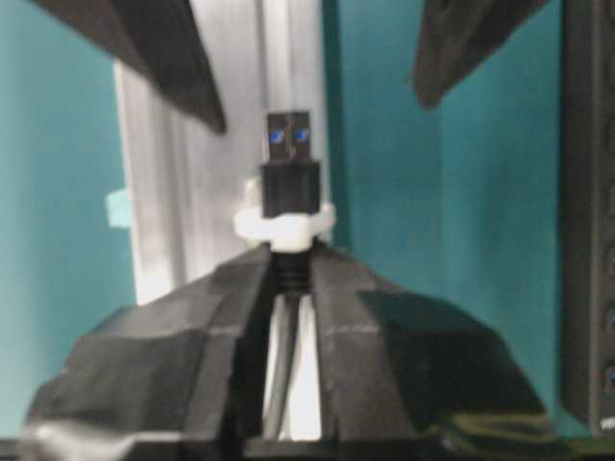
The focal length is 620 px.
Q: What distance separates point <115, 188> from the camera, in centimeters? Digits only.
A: 21.0
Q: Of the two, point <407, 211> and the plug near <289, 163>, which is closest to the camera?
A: plug near <289, 163>
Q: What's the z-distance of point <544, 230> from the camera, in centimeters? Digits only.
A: 23.0
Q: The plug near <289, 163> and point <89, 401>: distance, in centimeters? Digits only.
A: 9.5
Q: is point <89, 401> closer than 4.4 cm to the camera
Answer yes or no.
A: No
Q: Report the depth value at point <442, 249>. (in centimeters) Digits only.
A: 22.6
